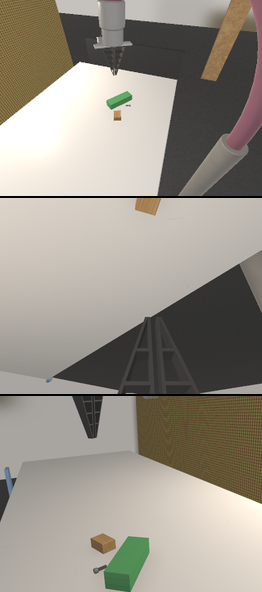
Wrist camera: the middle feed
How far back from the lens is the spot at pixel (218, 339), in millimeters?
around 2194 mm
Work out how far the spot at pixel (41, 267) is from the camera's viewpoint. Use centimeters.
around 38.9 cm
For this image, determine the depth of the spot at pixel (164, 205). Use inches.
around 10.7 in
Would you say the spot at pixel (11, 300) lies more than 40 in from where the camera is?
no
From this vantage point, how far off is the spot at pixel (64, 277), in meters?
around 0.408 m
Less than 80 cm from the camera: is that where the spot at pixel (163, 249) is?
yes
